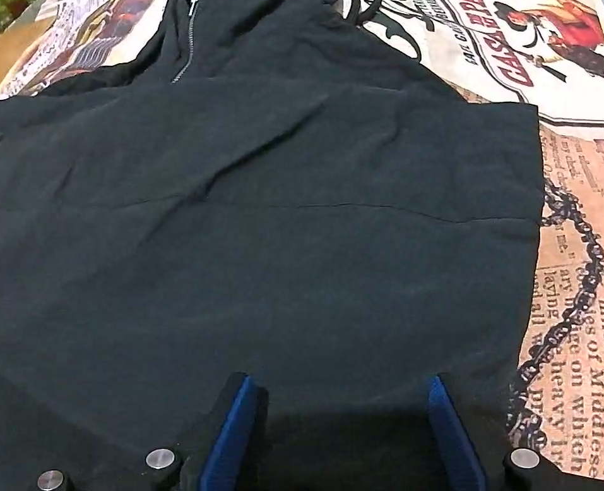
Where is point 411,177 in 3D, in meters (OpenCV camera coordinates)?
(0.055, -0.036, 0.193)

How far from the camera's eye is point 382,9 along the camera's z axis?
0.283 metres

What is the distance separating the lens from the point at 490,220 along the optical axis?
0.558 ft

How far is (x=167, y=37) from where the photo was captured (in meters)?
0.291

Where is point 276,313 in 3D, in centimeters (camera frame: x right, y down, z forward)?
(-1.1, 2.8, 16.0)

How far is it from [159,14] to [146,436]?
0.440 meters

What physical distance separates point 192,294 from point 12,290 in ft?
0.407

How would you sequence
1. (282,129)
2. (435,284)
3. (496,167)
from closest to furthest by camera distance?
1. (435,284)
2. (496,167)
3. (282,129)

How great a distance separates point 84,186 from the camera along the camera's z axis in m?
0.217

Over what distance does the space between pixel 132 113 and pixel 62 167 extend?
0.061m

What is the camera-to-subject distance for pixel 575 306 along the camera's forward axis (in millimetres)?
141

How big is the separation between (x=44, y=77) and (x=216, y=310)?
42.0cm

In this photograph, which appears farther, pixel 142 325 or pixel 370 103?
pixel 370 103

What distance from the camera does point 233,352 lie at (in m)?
0.152

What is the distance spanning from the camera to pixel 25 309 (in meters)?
0.175

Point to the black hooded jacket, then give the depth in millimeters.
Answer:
(236, 198), 196 millimeters

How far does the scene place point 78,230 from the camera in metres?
0.199

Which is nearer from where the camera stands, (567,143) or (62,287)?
(62,287)
